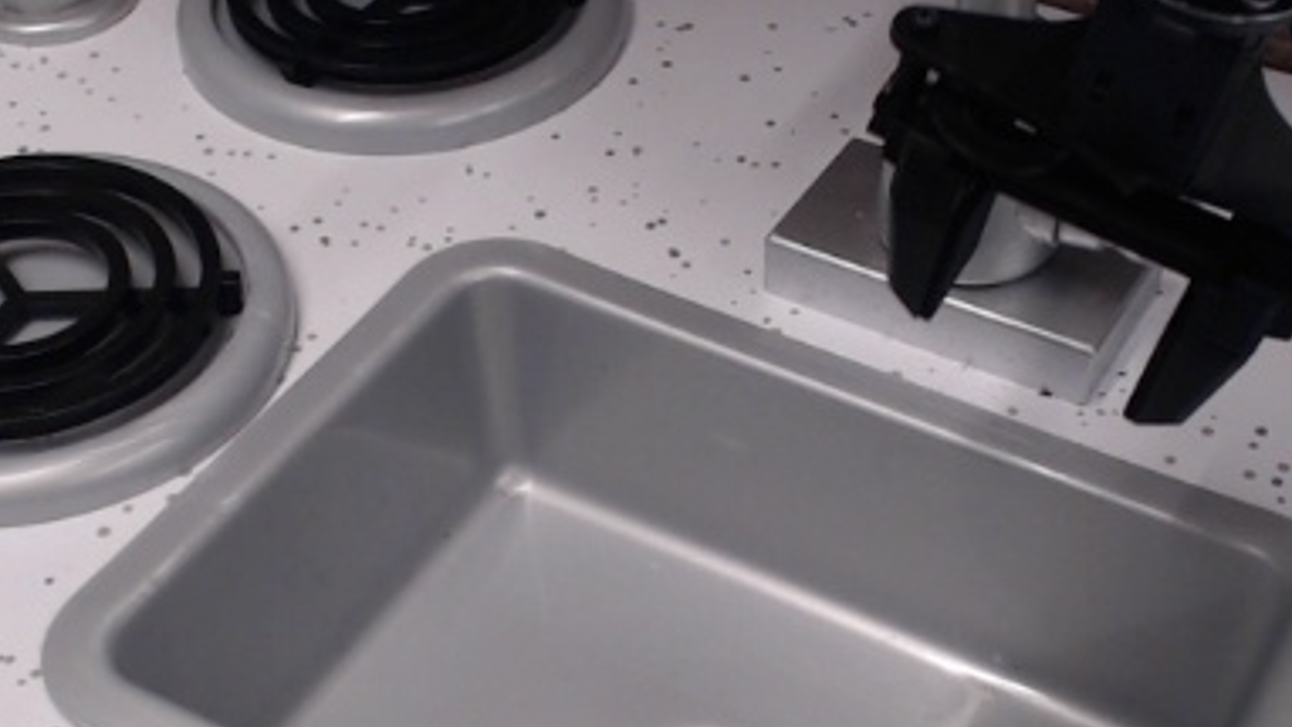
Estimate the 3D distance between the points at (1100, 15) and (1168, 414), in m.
0.095
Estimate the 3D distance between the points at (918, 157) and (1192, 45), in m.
0.064
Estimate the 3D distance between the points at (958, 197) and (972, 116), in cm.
1.6
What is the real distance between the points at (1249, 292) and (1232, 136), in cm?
3.0
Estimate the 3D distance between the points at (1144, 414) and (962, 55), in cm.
8.7
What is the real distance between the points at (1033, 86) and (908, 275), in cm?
5.5
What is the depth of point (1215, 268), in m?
0.399
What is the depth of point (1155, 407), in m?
0.429
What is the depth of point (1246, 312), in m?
0.397
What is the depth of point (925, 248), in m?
0.427
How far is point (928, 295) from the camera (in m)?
0.438
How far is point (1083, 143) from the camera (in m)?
0.390
